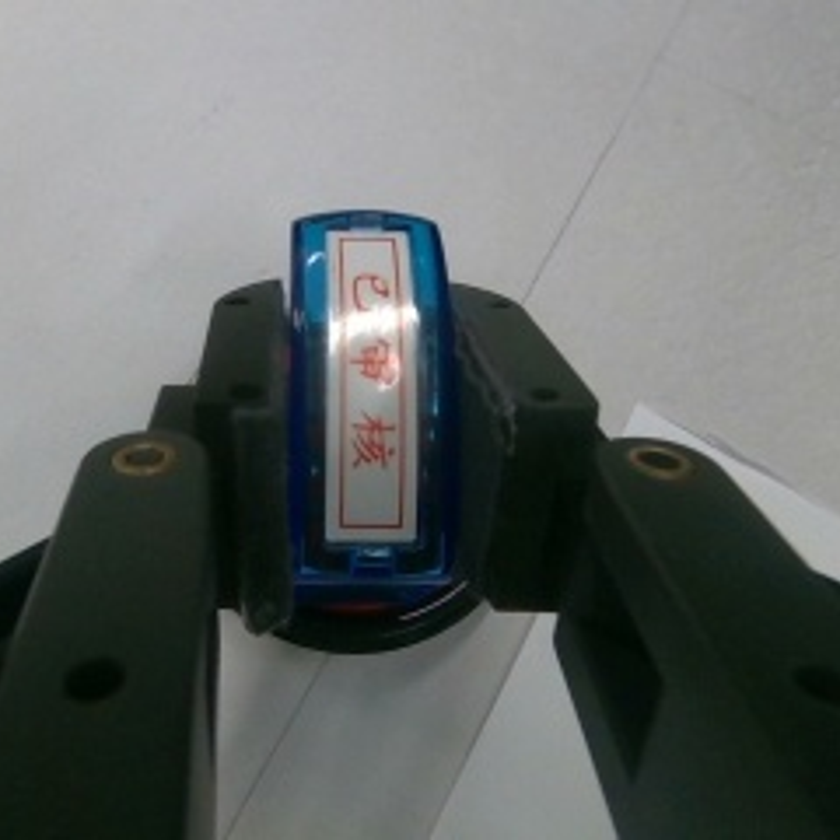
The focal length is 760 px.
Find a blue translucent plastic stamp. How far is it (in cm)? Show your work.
Position in the image: (372, 425)
Endpoints: (374, 215), (374, 610)
Apparent span = 610 − 215 = 395 px
Actual span ≈ 5.6 cm
Distance = focal length × actual span / apparent span = 760 × 5.6 / 395 = 10.8 cm
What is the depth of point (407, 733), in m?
0.14
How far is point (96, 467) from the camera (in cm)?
7.8
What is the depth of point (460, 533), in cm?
10.0
